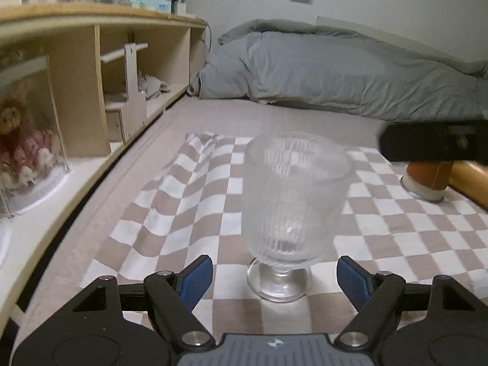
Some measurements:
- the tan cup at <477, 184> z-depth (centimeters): 36.9
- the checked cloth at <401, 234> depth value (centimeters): 30.1
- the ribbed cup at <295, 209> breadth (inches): 2.6
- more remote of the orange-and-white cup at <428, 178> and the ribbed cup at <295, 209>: orange-and-white cup
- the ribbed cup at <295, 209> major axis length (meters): 0.098
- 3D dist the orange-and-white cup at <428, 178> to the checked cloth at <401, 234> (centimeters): 12.3
